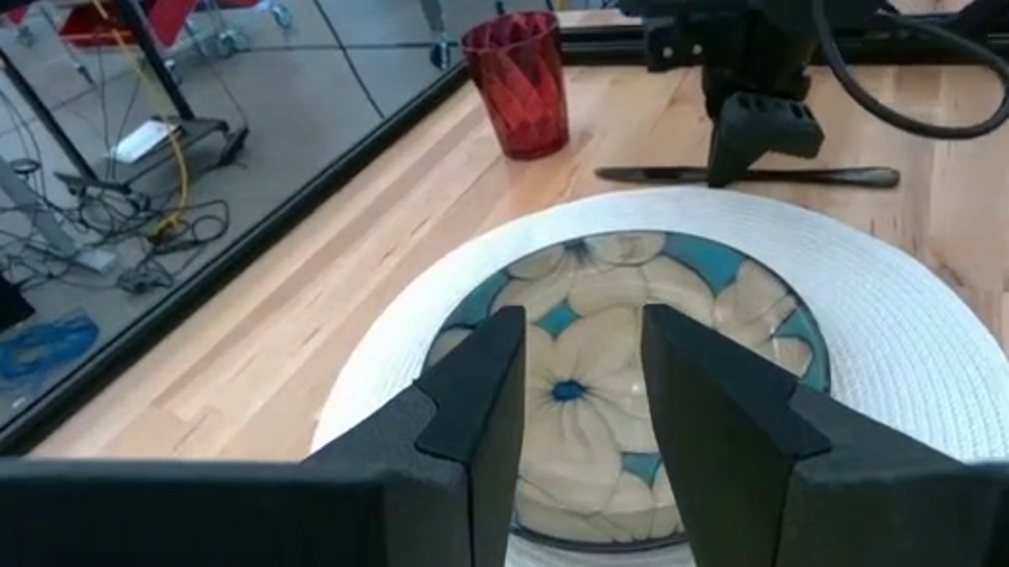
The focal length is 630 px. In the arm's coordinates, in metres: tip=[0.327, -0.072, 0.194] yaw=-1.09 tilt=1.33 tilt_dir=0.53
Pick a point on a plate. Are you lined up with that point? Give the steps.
Plate: at (750, 300)
Spot straight below the gripper: below the picture
Error right in the picture ~ 0.081 m
Error up in the picture ~ 0.190 m
Picture right, in the arm's axes = (cos(yaw), sin(yaw)) = (cos(-1.09), sin(-1.09)) = (0.462, -0.887)
Picture up, in the arm's axes = (-sin(yaw), cos(yaw)) = (0.887, 0.462)
Move = error right * picture right + error up * picture up = 0.081 * (0.462, -0.887) + 0.190 * (0.887, 0.462) = (0.206, 0.016) m
Goal = tip + move = (0.327, -0.072) + (0.206, 0.016) = (0.533, -0.056) m
Distance to move = sqrt(0.206**2 + 0.016**2) = 0.207 m
Lined up (within 0.02 m)? 0.207 >= 0.02, so no
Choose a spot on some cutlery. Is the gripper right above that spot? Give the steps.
Cutlery: at (754, 177)
Spot straight below the gripper: below the picture
Error right in the picture ~ 0.126 m
Error up in the picture ~ 0.341 m
Picture right, in the arm's axes = (cos(yaw), sin(yaw)) = (cos(-1.09), sin(-1.09)) = (0.462, -0.887)
Picture up, in the arm's axes = (-sin(yaw), cos(yaw)) = (0.887, 0.462)
Move = error right * picture right + error up * picture up = 0.126 * (0.462, -0.887) + 0.341 * (0.887, 0.462) = (0.361, 0.046) m
Goal = tip + move = (0.327, -0.072) + (0.361, 0.046) = (0.688, -0.026) m
Distance to move = sqrt(0.361**2 + 0.046**2) = 0.364 m
Lined up (within 0.02 m)? 0.364 >= 0.02, so no
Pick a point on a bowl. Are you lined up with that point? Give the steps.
Bowl: at (585, 389)
Spot straight below the gripper: below the picture
Error right in the picture ~ -0.018 m
Error up in the picture ~ 0.153 m
Picture right, in the arm's axes = (cos(yaw), sin(yaw)) = (cos(-1.09), sin(-1.09)) = (0.462, -0.887)
Picture up, in the arm's axes = (-sin(yaw), cos(yaw)) = (0.887, 0.462)
Move = error right * picture right + error up * picture up = -0.018 * (0.462, -0.887) + 0.153 * (0.887, 0.462) = (0.127, 0.087) m
Goal = tip + move = (0.327, -0.072) + (0.127, 0.087) = (0.454, 0.015) m
Distance to move = sqrt(0.127**2 + 0.087**2) = 0.154 m
Lined up (within 0.02 m)? 0.154 >= 0.02, so no
